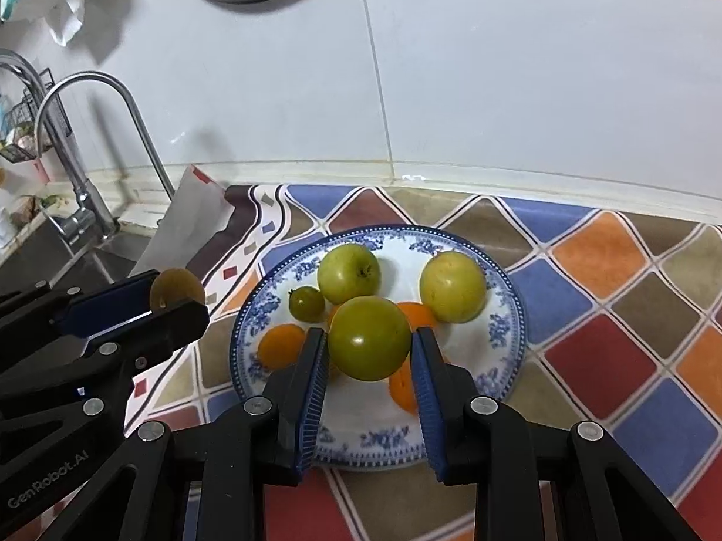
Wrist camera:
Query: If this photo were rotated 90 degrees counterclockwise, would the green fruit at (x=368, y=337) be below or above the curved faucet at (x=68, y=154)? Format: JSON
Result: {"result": "above"}
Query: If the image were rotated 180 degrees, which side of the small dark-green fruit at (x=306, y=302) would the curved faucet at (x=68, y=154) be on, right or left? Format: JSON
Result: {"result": "right"}
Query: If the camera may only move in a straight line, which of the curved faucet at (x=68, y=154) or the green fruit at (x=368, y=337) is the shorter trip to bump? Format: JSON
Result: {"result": "the green fruit"}
